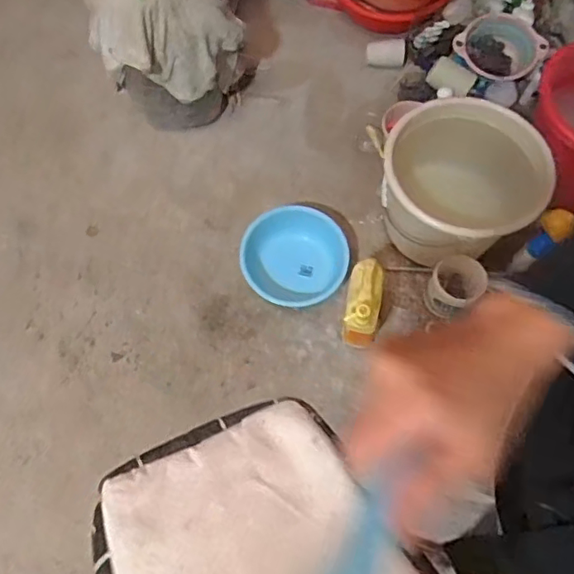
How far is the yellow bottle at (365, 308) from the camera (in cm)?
123.9
